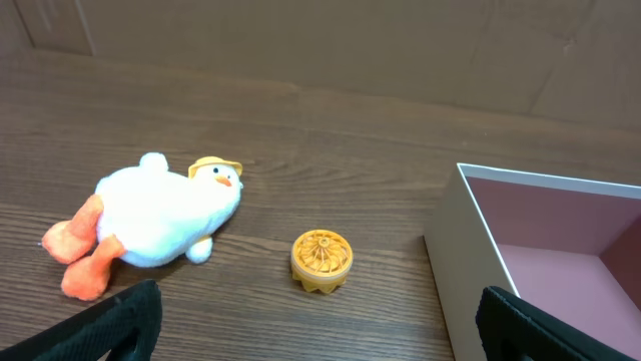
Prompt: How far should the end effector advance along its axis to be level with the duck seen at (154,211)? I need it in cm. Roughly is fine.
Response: I'd say 13 centimetres.

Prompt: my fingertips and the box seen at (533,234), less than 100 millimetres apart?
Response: no

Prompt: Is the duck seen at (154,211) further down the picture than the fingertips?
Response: No.

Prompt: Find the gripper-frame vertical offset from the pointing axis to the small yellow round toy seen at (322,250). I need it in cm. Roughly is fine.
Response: The gripper should go 10 centimetres down.

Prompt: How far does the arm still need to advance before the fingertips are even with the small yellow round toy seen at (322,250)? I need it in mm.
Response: Roughly 152 millimetres ahead of the tips.

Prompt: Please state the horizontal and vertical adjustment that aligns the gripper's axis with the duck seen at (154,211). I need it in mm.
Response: Move 121 millimetres left and 51 millimetres down.

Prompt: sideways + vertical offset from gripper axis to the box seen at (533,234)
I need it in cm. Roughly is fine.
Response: It's 21 centimetres right and 12 centimetres down in the gripper's frame.

